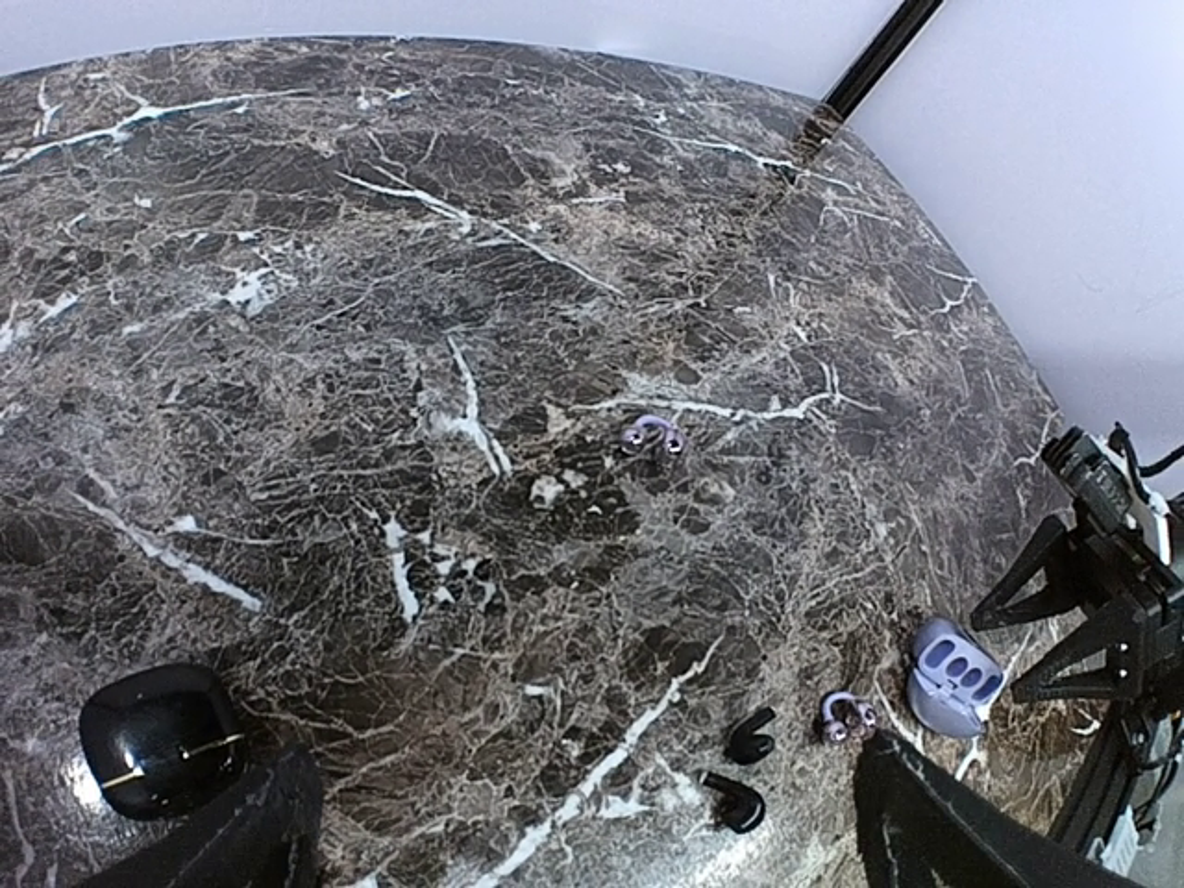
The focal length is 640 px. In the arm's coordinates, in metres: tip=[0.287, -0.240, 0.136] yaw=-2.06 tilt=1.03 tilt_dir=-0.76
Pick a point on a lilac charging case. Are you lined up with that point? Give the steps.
Lilac charging case: at (955, 683)
Spot straight below the gripper: (440, 787)
Error right in the picture ≈ 0.256 m
Error up in the picture ≈ 0.037 m
Picture right, in the arm's axes = (cos(yaw), sin(yaw)) = (cos(-2.06), sin(-2.06)) = (-0.470, -0.883)
Picture up, in the arm's axes = (-sin(yaw), cos(yaw)) = (0.883, -0.470)
Move = error right × picture right + error up × picture up = 0.256 × (-0.470, -0.883) + 0.037 × (0.883, -0.470) = (-0.088, -0.243) m
New position = tip + move = (0.287, -0.240) + (-0.088, -0.243) = (0.199, -0.483) m
Length of the move = √((-0.088)² + (-0.243)²) = 0.258 m
Lined up (within 0.02 m)? 0.258 ≥ 0.02, so no
